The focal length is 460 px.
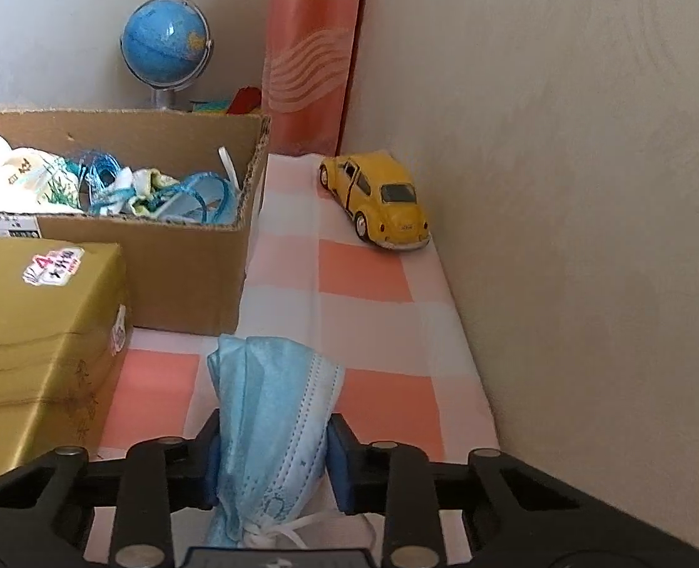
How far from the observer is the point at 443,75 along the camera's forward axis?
332 mm

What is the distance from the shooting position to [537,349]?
0.192 meters

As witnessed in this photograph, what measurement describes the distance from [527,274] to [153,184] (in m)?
0.193

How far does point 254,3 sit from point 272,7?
16.03 inches

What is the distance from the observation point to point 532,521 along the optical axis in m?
0.063

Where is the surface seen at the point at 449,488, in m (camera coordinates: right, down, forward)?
(0.021, 0.040, 0.085)

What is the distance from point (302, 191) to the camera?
0.358m

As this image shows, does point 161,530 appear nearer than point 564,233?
Yes

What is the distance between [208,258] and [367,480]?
0.406 ft

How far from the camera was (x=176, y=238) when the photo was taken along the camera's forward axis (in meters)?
0.179

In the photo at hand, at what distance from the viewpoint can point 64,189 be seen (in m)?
0.239

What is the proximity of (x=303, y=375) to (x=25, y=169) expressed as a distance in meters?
0.224

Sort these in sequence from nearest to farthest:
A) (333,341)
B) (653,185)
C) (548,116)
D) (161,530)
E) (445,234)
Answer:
1. (161,530)
2. (653,185)
3. (548,116)
4. (333,341)
5. (445,234)

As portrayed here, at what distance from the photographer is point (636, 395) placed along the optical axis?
0.129 meters

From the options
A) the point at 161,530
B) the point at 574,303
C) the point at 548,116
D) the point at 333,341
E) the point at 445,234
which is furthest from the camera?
the point at 445,234

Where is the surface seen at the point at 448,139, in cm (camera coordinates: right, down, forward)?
(7.3, -10.3, 32.0)

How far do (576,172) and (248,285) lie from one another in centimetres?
17.8

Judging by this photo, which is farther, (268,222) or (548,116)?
(268,222)

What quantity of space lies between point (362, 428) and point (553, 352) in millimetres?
88

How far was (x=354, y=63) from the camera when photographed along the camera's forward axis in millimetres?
737

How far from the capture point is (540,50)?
19.7 centimetres

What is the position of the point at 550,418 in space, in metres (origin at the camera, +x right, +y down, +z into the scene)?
(0.084, 0.053, 0.173)

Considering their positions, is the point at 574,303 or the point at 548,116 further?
the point at 548,116
